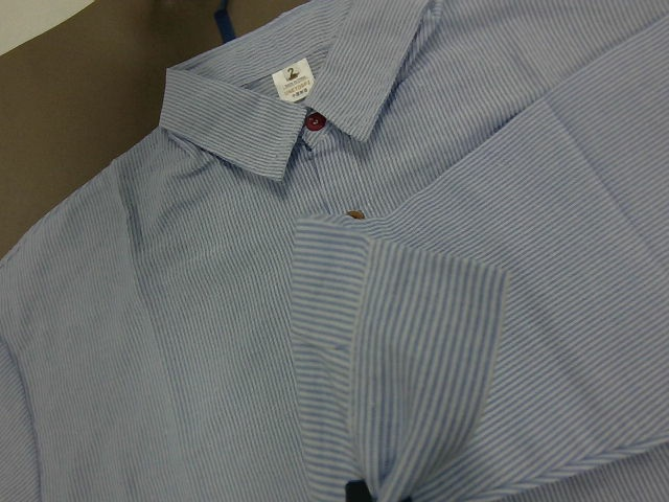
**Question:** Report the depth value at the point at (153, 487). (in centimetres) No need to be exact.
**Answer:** 30 centimetres.

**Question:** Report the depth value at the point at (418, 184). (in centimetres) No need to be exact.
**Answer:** 29 centimetres.

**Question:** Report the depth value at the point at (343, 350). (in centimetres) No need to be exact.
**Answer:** 18 centimetres.

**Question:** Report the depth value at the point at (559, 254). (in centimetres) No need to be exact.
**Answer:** 26 centimetres.

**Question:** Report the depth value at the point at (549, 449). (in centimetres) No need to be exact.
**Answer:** 23 centimetres.

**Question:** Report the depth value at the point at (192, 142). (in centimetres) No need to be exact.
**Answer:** 32 centimetres.

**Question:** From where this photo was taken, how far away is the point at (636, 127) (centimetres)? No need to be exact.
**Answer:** 26 centimetres.

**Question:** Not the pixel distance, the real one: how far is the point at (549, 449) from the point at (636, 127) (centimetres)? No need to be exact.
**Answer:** 17 centimetres.

